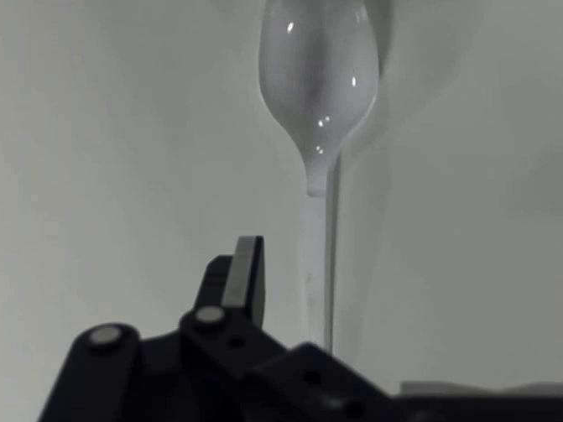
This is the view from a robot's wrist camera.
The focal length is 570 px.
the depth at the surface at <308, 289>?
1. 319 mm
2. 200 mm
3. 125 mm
2. 200 mm
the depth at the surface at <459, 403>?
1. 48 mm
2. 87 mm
2. 87 mm
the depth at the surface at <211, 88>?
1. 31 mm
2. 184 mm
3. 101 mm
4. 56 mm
2. 184 mm
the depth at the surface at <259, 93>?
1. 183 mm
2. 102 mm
1. 183 mm
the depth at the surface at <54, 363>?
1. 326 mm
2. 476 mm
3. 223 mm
3. 223 mm
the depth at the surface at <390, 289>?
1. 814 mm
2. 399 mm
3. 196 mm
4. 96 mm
3. 196 mm
